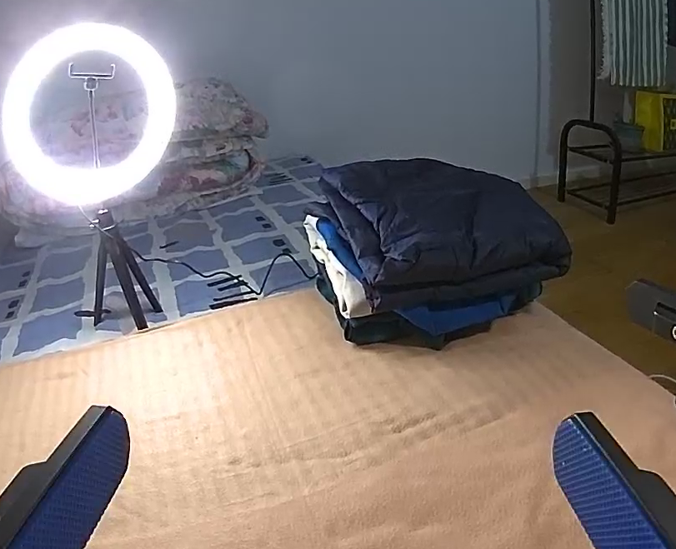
Can you tell how far the tan blanket at <335, 491> is from the camera (m)?
around 0.488 meters
Give the depth of point <594, 63> relative to the camera. In m, please.
around 1.796 meters
Which of point <591, 176> or the blue-and-white patterned sheet at <202, 257> is the shorter distance from the camera?
the blue-and-white patterned sheet at <202, 257>
Compare the depth of point <328, 289> and point <375, 117>. Which is farther?
point <375, 117>
Which of these is closer to the viewer: point <667, 37> or point <197, 376>?
point <197, 376>
